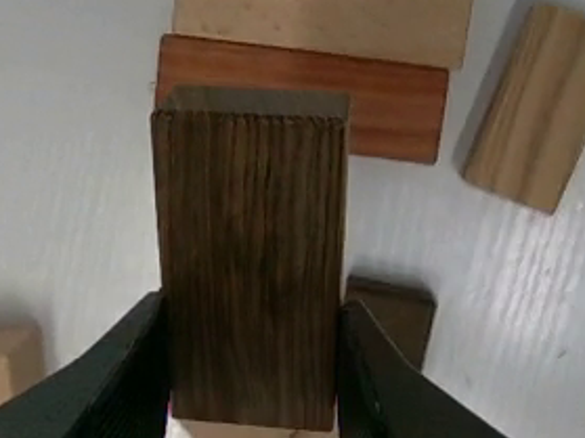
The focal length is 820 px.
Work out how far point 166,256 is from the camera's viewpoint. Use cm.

13.2 cm

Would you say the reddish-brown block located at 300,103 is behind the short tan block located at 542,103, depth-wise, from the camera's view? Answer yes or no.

no

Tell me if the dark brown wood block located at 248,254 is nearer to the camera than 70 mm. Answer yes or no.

no

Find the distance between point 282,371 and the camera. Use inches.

5.5 in

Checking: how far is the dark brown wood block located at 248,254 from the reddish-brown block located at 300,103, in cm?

2.5 cm

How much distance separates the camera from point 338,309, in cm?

13.4 cm

